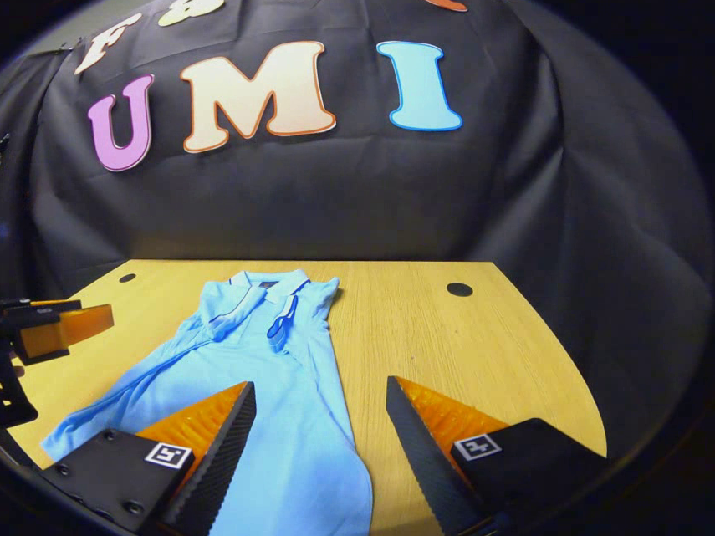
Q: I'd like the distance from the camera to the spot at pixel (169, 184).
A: Roughly 501 millimeters
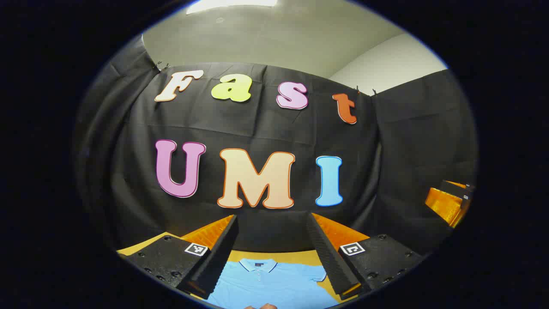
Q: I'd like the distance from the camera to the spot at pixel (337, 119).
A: Roughly 718 millimeters
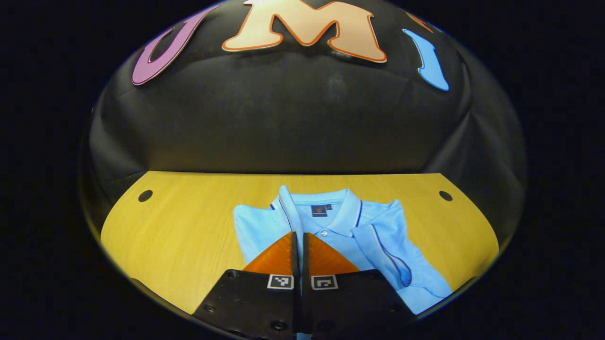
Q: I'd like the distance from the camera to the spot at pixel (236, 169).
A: Roughly 345 millimeters
